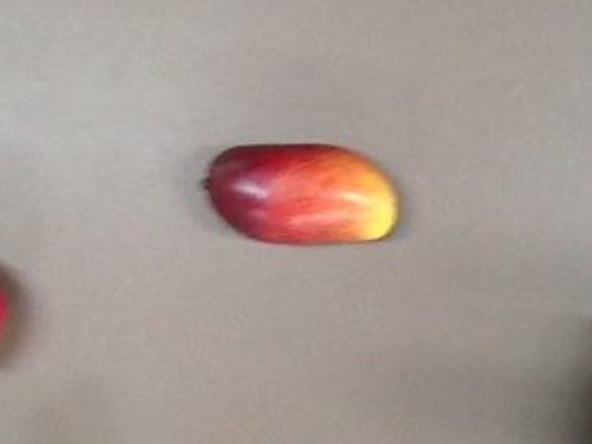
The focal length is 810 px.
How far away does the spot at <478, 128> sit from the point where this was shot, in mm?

545 millimetres.

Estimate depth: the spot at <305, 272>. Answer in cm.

55.2 centimetres.

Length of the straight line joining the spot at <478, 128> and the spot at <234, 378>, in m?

0.238 metres.

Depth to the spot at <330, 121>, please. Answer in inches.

21.6 inches.

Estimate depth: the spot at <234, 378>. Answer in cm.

55.6 centimetres.

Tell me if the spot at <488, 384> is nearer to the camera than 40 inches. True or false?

True.

